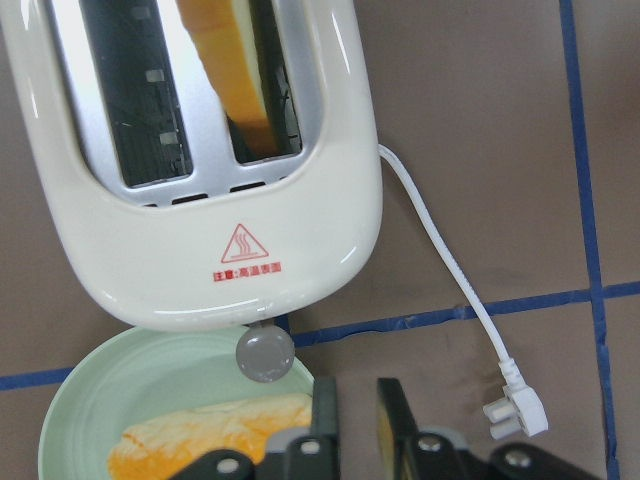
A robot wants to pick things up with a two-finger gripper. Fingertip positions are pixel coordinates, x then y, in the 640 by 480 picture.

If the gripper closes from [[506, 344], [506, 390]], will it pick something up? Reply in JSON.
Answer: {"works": false, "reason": "too_narrow"}

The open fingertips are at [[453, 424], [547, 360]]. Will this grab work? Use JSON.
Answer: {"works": true}

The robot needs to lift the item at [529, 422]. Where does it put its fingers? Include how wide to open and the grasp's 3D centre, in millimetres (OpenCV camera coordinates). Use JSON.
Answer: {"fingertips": [[485, 376], [527, 358]], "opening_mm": 34, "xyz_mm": [132, 95, 336]}

